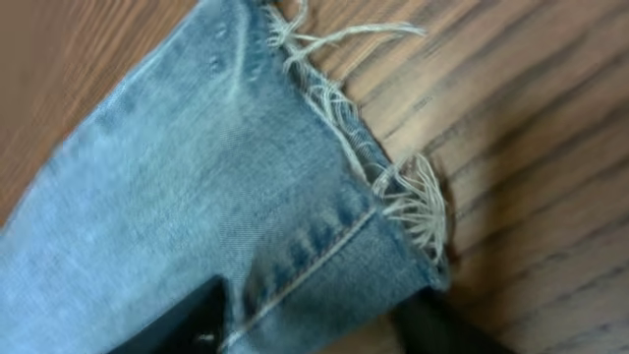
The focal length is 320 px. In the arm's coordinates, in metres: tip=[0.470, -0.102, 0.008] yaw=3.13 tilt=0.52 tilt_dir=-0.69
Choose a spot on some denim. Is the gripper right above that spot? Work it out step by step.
Denim: pixel (201, 185)
Spot straight below the gripper: (321, 282)
Gap right in the picture ≈ -0.052 m
Gap up in the picture ≈ 0.028 m
Picture right, in the arm's axes = (cos(yaw), sin(yaw)) = (cos(3.13), sin(3.13)) = (-1.000, 0.012)
Picture up, in the arm's axes = (-sin(yaw), cos(yaw)) = (-0.012, -1.000)
Move = gap right × picture right + gap up × picture up = -0.052 × (-1.000, 0.012) + 0.028 × (-0.012, -1.000) = (0.052, -0.029) m
New position = tip + move = (0.470, -0.102) + (0.052, -0.029) = (0.522, -0.131) m
Length of the move = √(0.052² + (-0.029)²) = 0.060 m
Lined up (within 0.02 m)? 0.060 ≥ 0.02, so no
